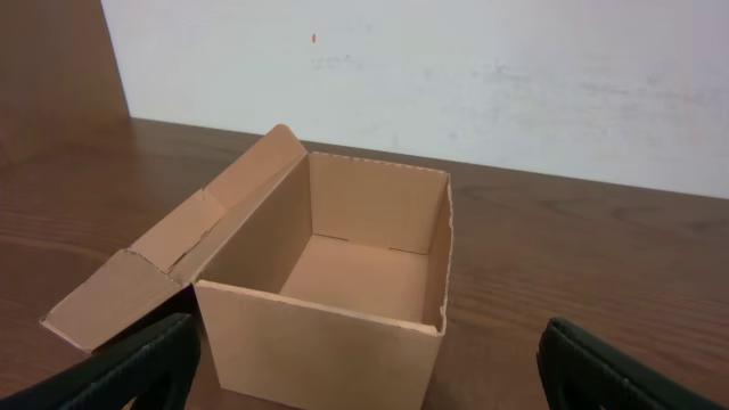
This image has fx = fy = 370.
[request] what's the real distance the surface at [448, 96] to the surface at [163, 279]
(Unit: m) A rough figure will do.
[reply] 0.48
[request] Give the depth of the surface at [448, 96] relative to the camera. (Unit: m) A rough figure will do.
[reply] 0.56
[request] Distance of the surface at [163, 279] from the lens (m)? A rough figure will do.
[reply] 0.20
[request] What's the straight distance from the surface at [189, 98] over to the surface at [565, 213] (m)? A rough figure will do.
[reply] 0.63
[request] the surface at [565, 213] vs the surface at [207, 60], which is further away
[reply] surface at [207, 60]
[request] From this vantage point, how far off is the surface at [189, 98] (m)? A rough figure will do.
[reply] 0.65
[request] Is the camera closer to the surface at [153, 292] than to the surface at [340, 125]? Yes or no?
[reply] Yes.
